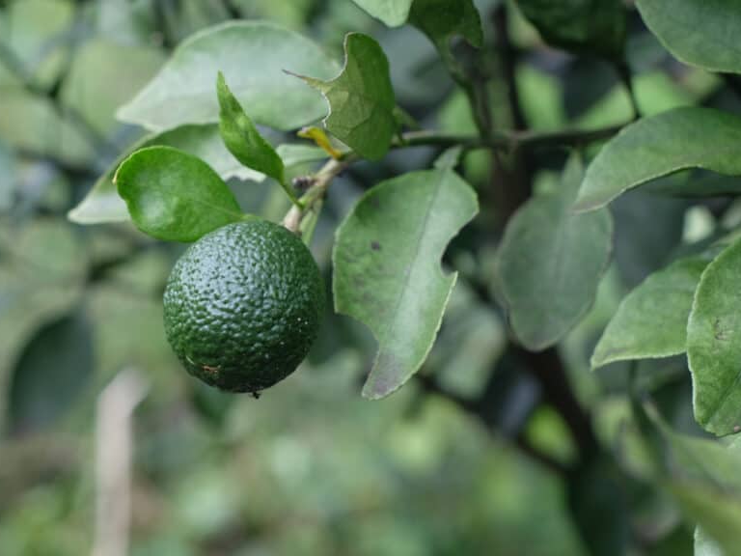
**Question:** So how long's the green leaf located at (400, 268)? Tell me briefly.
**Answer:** 6.3 cm or so.

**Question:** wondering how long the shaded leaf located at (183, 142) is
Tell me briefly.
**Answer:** Approximately 7.7 cm.

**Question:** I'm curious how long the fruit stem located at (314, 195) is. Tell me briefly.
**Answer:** close to 2.7 cm

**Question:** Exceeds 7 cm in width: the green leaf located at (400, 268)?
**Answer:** No.

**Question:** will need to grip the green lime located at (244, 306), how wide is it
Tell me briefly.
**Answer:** Around 4.6 cm, I'd say.

